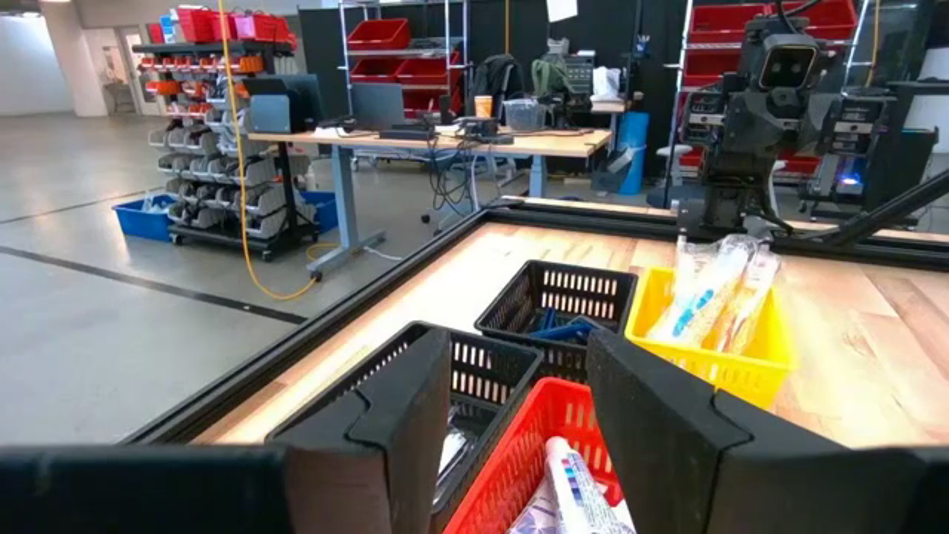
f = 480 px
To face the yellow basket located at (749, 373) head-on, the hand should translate 173 millimeters to the right and 119 millimeters down.
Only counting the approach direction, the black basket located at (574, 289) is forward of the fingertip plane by 363 millimeters.
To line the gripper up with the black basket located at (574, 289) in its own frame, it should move 87 millimeters to the right and 130 millimeters down.
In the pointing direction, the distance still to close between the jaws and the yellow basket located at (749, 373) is 185 millimeters.
